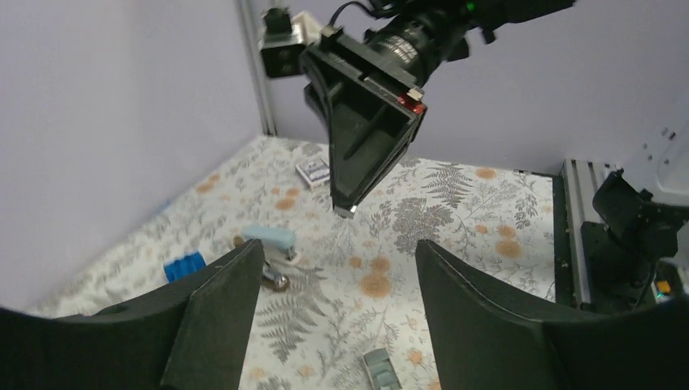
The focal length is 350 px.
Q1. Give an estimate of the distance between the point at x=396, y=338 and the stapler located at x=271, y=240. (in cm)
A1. 22.9 cm

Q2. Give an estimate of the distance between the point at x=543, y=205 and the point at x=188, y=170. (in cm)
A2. 71.2 cm

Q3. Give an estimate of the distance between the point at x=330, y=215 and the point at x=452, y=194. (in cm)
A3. 23.9 cm

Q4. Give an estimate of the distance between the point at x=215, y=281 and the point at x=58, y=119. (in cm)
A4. 58.2 cm

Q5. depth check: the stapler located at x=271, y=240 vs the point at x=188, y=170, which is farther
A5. The point at x=188, y=170

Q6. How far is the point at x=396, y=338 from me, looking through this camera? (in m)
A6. 0.440 m

